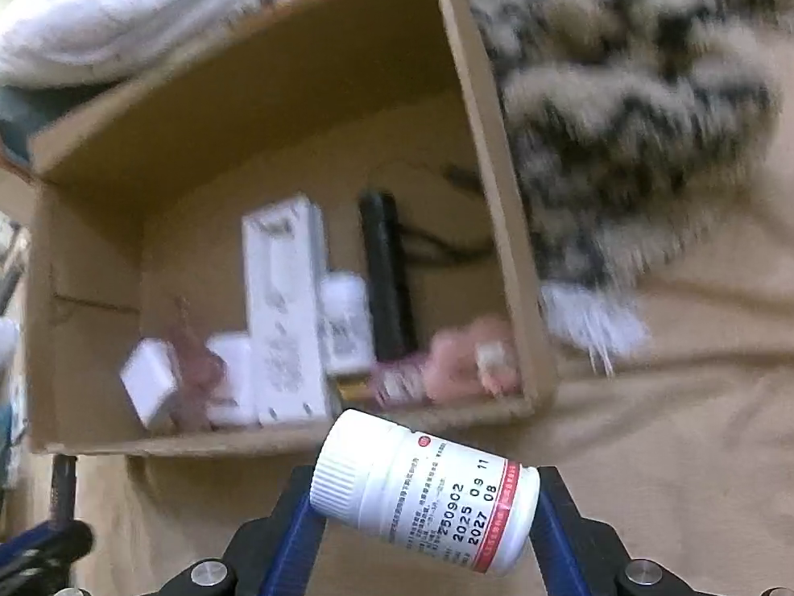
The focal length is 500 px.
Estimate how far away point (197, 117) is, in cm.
23.4
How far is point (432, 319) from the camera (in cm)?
24.4
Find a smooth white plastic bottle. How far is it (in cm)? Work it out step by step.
Position in the image: (432, 503)
Opposite edges: (317, 458), (531, 528)
Size in pixels = √((531 - 317)² + (528 - 458)²) = 225 px
True size ≈ 4.8 cm
Depth = focal length · true size / size in pixels = 500 · 4.8 / 225 = 10.7 cm
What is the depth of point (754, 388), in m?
0.181
